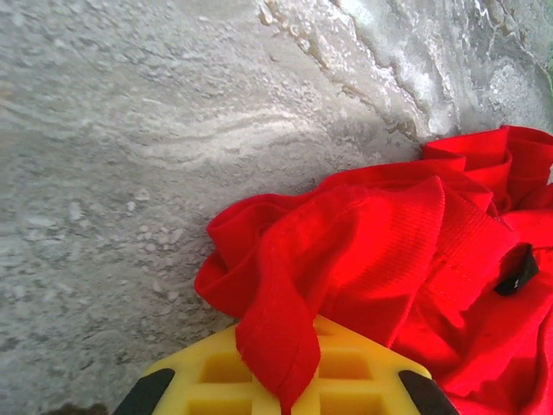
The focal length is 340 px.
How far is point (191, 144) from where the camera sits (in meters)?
0.083

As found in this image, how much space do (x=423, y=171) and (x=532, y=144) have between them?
5.6cm

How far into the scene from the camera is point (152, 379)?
0.061 meters

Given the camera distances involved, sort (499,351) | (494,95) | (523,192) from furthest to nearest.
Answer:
1. (494,95)
2. (523,192)
3. (499,351)

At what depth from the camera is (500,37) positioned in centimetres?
14.7

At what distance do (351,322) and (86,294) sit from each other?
0.062 metres

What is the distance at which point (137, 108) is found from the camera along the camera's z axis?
7.6cm

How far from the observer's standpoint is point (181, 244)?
0.273ft

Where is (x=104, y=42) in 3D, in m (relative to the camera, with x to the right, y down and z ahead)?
(-0.037, -0.035, 0.072)

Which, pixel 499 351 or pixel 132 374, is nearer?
pixel 132 374

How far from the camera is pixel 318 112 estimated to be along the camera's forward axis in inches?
3.98

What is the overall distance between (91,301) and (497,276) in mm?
120

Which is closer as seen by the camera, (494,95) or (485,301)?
(485,301)

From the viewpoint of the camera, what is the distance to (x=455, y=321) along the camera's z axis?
0.324ft

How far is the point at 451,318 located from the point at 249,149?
7.5 cm

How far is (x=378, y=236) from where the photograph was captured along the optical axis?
8.3cm

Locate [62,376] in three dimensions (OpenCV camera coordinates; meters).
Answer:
(-0.047, 0.036, 0.072)

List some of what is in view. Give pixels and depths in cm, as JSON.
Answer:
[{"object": "red t-shirt", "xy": [380, 251], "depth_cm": 8.3}]
